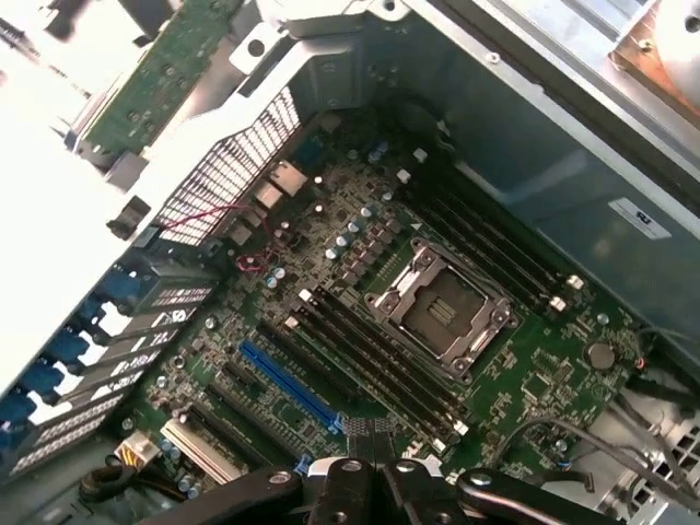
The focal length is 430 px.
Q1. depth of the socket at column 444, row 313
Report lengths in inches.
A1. 13.0 inches

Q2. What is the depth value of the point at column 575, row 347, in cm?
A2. 32.8 centimeters

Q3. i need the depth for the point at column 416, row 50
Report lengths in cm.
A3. 23.6 centimeters

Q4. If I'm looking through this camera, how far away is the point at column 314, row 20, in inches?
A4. 7.7 inches

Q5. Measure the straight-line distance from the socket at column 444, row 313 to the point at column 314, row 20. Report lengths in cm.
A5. 21.9 centimeters

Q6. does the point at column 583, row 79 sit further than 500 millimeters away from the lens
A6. No

